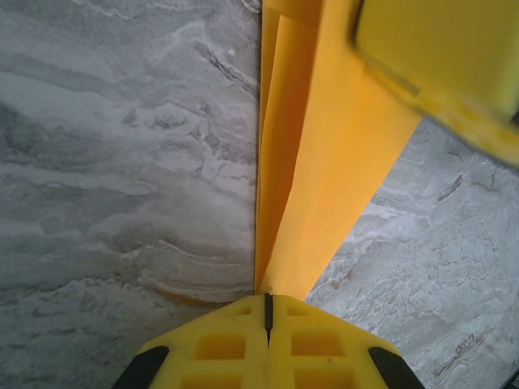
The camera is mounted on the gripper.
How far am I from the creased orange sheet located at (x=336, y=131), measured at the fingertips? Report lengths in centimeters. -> 5.8 cm.
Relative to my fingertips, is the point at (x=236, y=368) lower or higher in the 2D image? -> Lower.
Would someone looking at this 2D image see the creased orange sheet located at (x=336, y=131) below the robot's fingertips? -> No.
